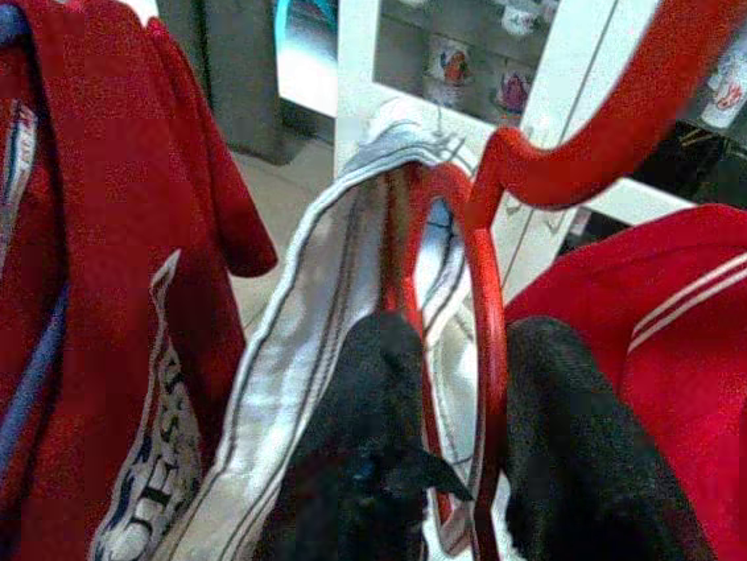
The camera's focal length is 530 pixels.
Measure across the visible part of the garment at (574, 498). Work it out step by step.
Actual size ≈ 2.2 cm
Edge pixels: (510, 530), (660, 456)
Size in pixels = sqrt((660 - 510)^2 + (530 - 456)^2) = 167 px
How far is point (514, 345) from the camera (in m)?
0.086
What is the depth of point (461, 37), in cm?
80.1
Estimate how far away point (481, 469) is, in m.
0.085
